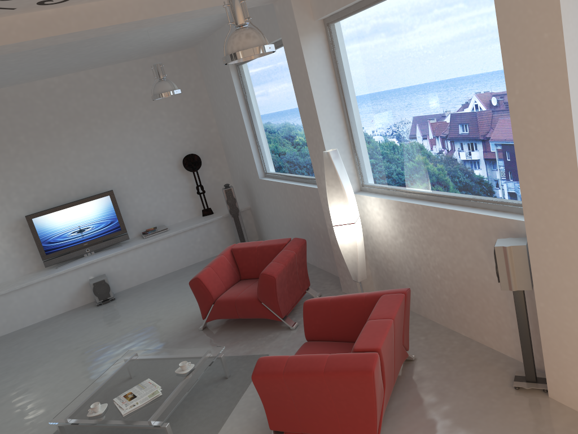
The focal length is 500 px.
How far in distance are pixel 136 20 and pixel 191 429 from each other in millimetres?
3473

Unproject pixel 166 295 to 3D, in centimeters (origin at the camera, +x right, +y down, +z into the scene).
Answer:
(-182, 116, 742)

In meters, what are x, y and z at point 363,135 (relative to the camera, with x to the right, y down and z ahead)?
(0.75, -0.83, 5.09)

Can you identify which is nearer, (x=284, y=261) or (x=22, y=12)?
(x=22, y=12)

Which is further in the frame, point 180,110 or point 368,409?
point 180,110

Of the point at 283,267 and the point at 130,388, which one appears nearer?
the point at 130,388

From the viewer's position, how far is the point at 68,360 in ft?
19.8

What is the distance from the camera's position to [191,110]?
884 cm

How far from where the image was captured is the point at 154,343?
5.91m

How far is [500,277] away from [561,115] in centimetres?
119

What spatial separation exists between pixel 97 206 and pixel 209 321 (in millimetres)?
3321

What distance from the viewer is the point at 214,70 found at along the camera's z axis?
8189 mm

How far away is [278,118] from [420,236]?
305cm

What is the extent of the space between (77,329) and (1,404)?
165 centimetres

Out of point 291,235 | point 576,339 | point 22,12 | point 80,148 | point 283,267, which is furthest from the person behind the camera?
point 80,148

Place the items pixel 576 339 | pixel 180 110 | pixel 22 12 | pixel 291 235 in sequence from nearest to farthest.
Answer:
1. pixel 576 339
2. pixel 22 12
3. pixel 291 235
4. pixel 180 110

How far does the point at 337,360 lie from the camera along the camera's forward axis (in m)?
3.25

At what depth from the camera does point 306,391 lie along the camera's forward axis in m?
3.35

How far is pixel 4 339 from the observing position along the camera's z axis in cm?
733

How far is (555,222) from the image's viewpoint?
116 inches

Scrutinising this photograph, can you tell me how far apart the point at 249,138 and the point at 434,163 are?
13.3 ft

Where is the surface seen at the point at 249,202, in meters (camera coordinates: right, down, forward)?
(-0.69, -0.26, 8.78)

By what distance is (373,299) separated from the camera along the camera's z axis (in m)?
4.00
